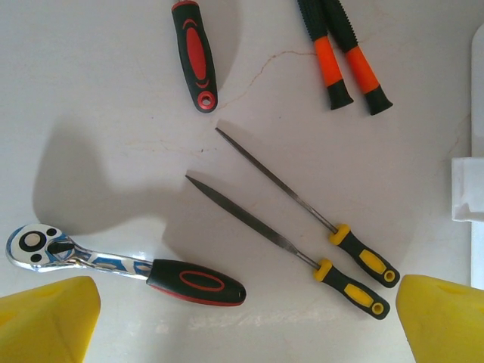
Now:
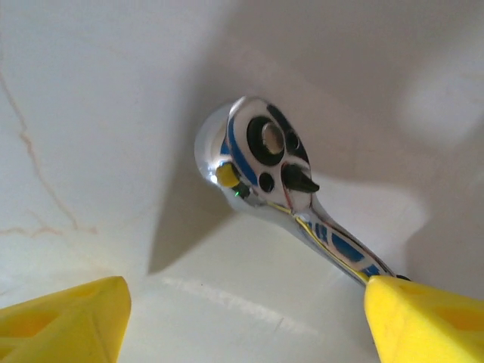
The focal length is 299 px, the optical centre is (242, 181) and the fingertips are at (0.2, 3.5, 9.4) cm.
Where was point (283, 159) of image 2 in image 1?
[47, 242]
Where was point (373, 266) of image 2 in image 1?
[136, 262]
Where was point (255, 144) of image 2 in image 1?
[23, 246]
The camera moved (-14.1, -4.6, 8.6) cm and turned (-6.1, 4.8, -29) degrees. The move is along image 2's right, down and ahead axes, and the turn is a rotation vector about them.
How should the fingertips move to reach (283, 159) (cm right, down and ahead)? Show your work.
Same point in image 1: (47, 242)
Lens distortion: small
Without the rotation = (47, 242) rotated by (6.1, -4.8, 29) degrees = (12, 99)
Disparity in x = 12 − 283 = -271 px
Pixels from centre = 12 − 242 = -230 px
Depth = (focal length × move right − pixels from centre × move ahead) / disparity = (299 × (-14.1) − (-230) × 8.6) / (-271) = (-4215.9 − (-1978)) / (-271) = -2237.9 / (-271) = 8.3 cm
Right of the camera = (x − centre x) × depth / focal length = (283 − 242) × 8.3 / 299 = 1.1 cm
Down from the camera = (y − centre y) × depth / focal length = (159 − 181) × 8.3 / 299 = -0.6 cm
Offset = (right, down, depth) − fingertips = (1.1, -0.6, 8.3) − (0.2, 3.5, 9.4) = (0.9, -4.1, -1.1) cm
Between the fingers? no
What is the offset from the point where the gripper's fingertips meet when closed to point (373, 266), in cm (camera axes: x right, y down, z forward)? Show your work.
Same point in image 1: (136, 262)
Lens distortion: small
Without the rotation = (136, 262) rotated by (6.1, -4.8, 29) degrees = (90, 164)
Disparity in x = 90 − 373 = -283 px
Pixels from centre = 90 − 242 = -152 px
Depth = (focal length × move right − pixels from centre × move ahead) / disparity = (299 × (-14.1) − (-152) × 8.6) / (-283) = (-4215.9 − (-1307.2)) / (-283) = -2908.7 / (-283) = 10.3 cm
Right of the camera = (x − centre x) × depth / focal length = (373 − 242) × 10.3 / 299 = 4.5 cm
Down from the camera = (y − centre y) × depth / focal length = (266 − 181) × 10.3 / 299 = 2.9 cm
Offset = (right, down, depth) − fingertips = (4.5, 2.9, 10.3) − (0.2, 3.5, 9.4) = (4.3, -0.6, 0.9) cm
Between the fingers? maybe
